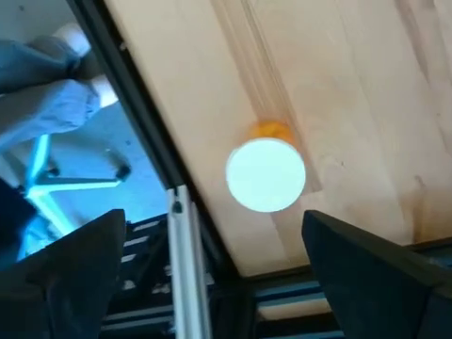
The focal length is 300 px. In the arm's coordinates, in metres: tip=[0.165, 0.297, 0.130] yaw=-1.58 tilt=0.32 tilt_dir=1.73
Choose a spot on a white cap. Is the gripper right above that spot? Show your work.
White cap: pixel (267, 171)
Spot straight below the gripper: (247, 154)
Offset right in the picture: about 0.012 m
Offset up in the picture: about -0.009 m
Picture right, in the arm's axes = (cos(yaw), sin(yaw)) = (cos(-1.58), sin(-1.58)) = (-0.009, -1.000)
Picture up, in the arm's axes = (-sin(yaw), cos(yaw)) = (1.000, -0.009)
Move = offset right * picture right + offset up * picture up = 0.012 * (-0.009, -1.000) + (-0.009) * (1.000, -0.009) = (-0.009, -0.012) m
New position = tip + move = (0.165, 0.297) + (-0.009, -0.012) = (0.156, 0.285) m
Distance to move = sqrt((-0.009)^2 + (-0.012)^2) = 0.015 m
Lined up (within 0.02 m)? 0.015 < 0.02, so yes
